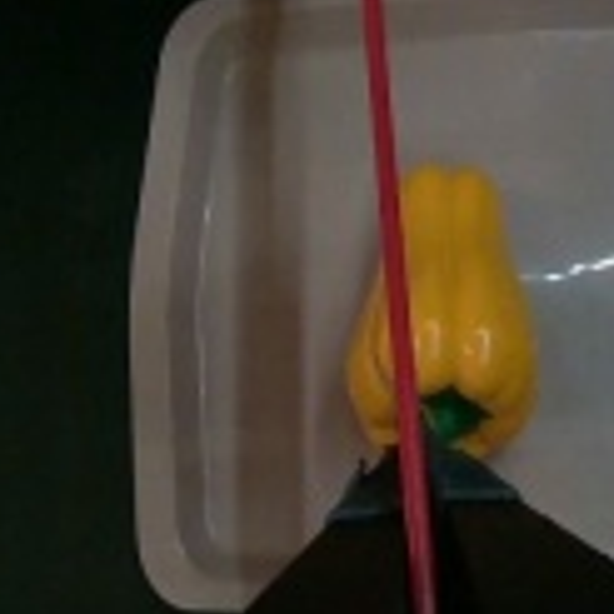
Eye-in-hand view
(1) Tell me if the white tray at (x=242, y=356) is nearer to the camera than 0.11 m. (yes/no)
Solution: no
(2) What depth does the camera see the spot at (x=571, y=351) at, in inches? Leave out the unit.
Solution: 9.7
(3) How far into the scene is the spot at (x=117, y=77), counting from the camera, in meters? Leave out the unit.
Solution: 0.305
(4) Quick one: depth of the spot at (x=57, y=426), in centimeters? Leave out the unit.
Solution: 27.1
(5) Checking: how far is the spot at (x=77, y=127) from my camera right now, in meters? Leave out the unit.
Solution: 0.302
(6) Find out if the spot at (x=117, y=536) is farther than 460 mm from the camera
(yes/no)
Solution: no
